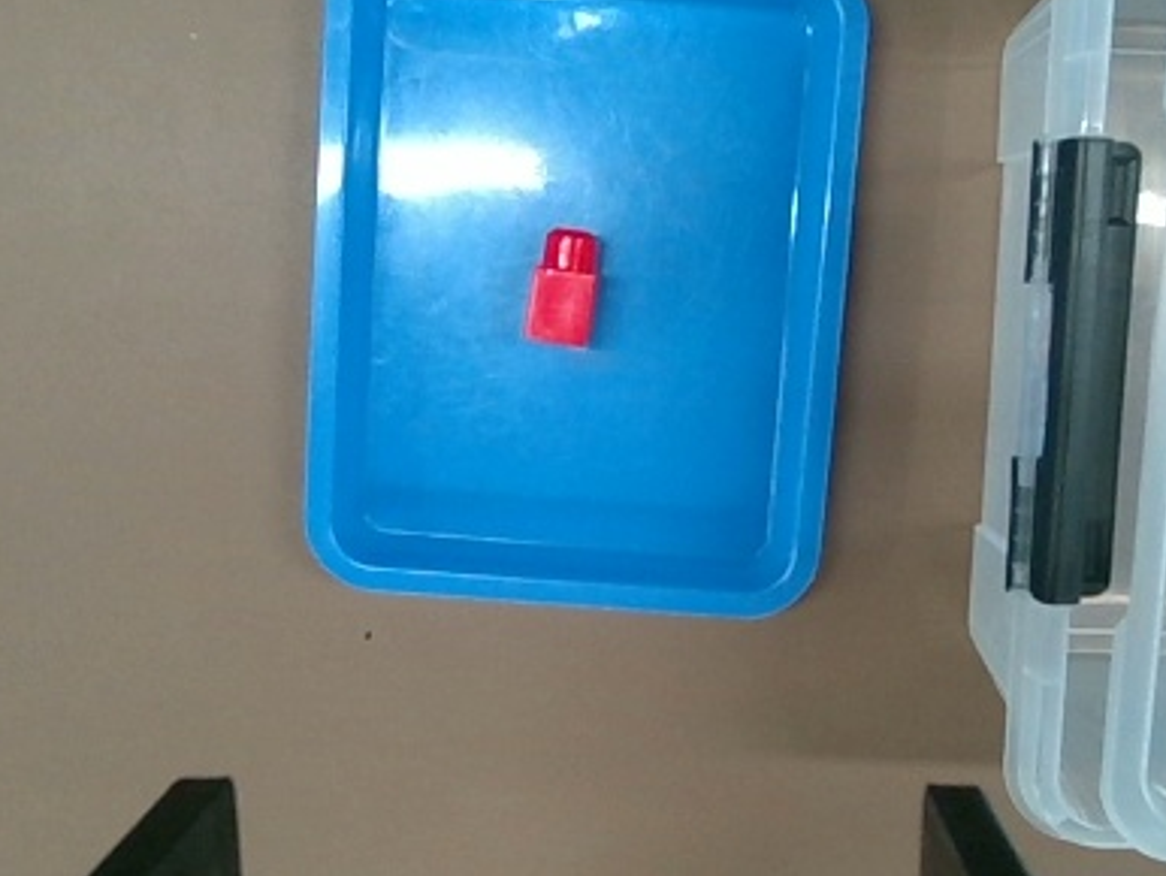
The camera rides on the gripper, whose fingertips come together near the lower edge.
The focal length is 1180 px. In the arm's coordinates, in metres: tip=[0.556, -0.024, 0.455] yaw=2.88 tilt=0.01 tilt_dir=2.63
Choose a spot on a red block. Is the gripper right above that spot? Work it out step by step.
Red block: at (569, 288)
Spot straight below the gripper: (628, 451)
Gap right in the picture ≈ -0.026 m
Gap up in the picture ≈ 0.086 m
Picture right, in the arm's axes = (cos(yaw), sin(yaw)) = (cos(2.88), sin(2.88)) = (-0.966, 0.259)
Picture up, in the arm's axes = (-sin(yaw), cos(yaw)) = (-0.259, -0.966)
Move = gap right × picture right + gap up × picture up = -0.026 × (-0.966, 0.259) + 0.086 × (-0.259, -0.966) = (0.003, -0.090) m
Goal = tip + move = (0.556, -0.024) + (0.003, -0.090) = (0.559, -0.114) m
Distance to move = √(0.003² + (-0.090)²) = 0.090 m
Lined up (within 0.02 m)? 0.090 ≥ 0.02, so no
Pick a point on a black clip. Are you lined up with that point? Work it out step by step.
Black clip: at (1073, 370)
Spot straight below the gripper: (628, 451)
Gap right in the picture ≈ 0.173 m
Gap up in the picture ≈ 0.049 m
Picture right, in the arm's axes = (cos(yaw), sin(yaw)) = (cos(2.88), sin(2.88)) = (-0.966, 0.259)
Picture up, in the arm's axes = (-sin(yaw), cos(yaw)) = (-0.259, -0.966)
Move = gap right × picture right + gap up × picture up = 0.173 × (-0.966, 0.259) + 0.049 × (-0.259, -0.966) = (-0.180, -0.003) m
Goal = tip + move = (0.556, -0.024) + (-0.180, -0.003) = (0.376, -0.027) m
Distance to move = √((-0.180)² + (-0.003)²) = 0.180 m
Lined up (within 0.02 m)? 0.180 ≥ 0.02, so no
